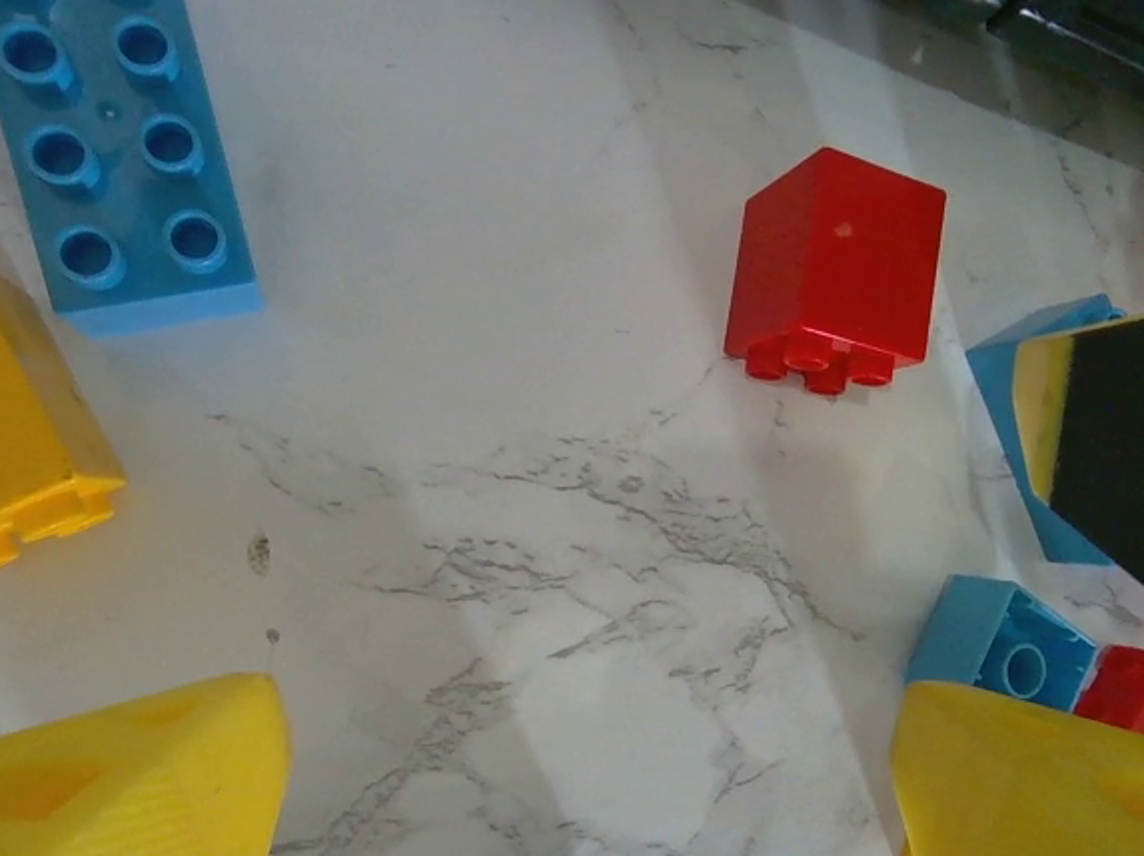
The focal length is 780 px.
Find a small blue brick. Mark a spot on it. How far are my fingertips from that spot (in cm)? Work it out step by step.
Where the fingertips would meet: pixel (590, 719), depth ≈ 9.5 cm
Small blue brick: pixel (991, 637), depth ≈ 17.7 cm
Forward = object depth - fingertip depth = 17.7 - 9.5 = 8.2 cm
Right of the fingertips ≈ 9.3 cm
Down from the fingertips ≈ 0.7 cm
Distance = √(forward² + right² + down²) = √(8.2² + 9.3² + 0.7²) = 12.4 cm
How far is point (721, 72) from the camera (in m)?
0.19
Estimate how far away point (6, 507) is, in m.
0.11
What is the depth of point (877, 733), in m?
0.19
